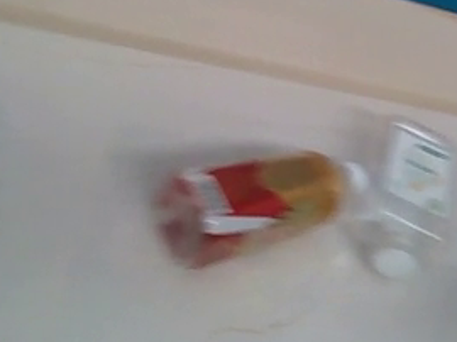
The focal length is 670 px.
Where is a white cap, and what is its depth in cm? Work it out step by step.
Location: (395, 263)
Opposite edges: (371, 263), (417, 263)
Size in pixels = 417 − 371 = 46 px
True size ≈ 3.8 cm
Distance = focal length × true size ÷ size in pixels = 670 × 3.8 ÷ 46 = 55.3 cm
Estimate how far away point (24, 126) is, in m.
0.542
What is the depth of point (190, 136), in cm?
60.4
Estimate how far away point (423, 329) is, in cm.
55.9
